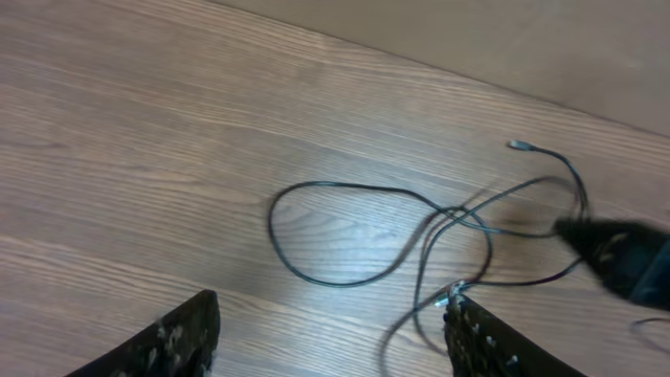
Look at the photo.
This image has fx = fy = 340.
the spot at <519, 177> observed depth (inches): 19
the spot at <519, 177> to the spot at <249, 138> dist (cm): 39
